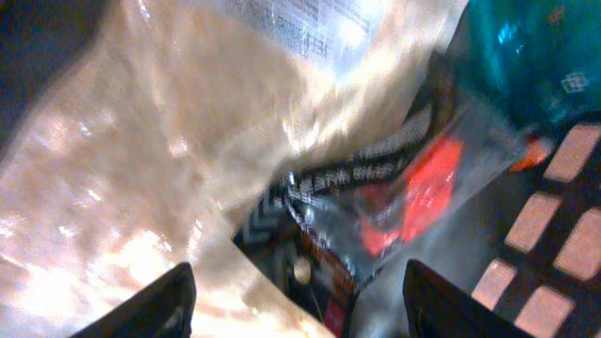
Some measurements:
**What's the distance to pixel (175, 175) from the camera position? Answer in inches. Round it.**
6 in

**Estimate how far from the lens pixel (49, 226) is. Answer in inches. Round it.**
5 in

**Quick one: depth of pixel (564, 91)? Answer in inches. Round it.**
5 in

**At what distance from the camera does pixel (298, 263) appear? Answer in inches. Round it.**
5 in

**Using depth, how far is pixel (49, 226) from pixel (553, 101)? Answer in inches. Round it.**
9 in

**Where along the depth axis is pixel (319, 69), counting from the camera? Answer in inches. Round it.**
6 in

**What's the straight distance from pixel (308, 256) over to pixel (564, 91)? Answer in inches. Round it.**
5 in

